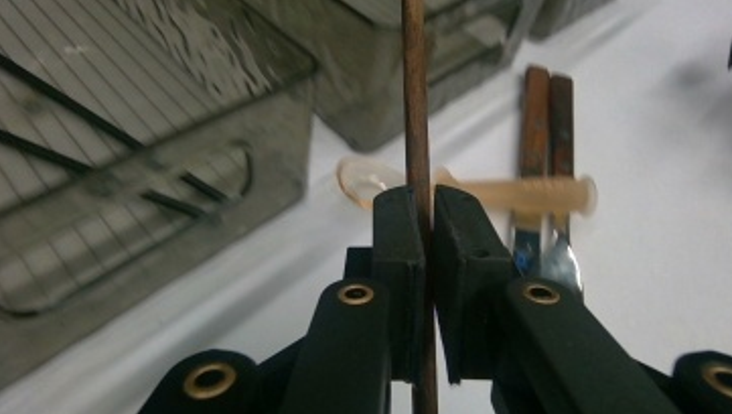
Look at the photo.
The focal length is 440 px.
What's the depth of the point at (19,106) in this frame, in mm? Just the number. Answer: 223
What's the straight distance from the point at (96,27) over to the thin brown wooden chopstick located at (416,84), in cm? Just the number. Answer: 24.3
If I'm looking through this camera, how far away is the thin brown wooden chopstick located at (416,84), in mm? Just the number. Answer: 115
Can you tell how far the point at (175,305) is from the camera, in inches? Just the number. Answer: 7.0
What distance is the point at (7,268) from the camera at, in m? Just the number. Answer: 0.176
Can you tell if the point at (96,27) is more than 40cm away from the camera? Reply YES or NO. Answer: NO
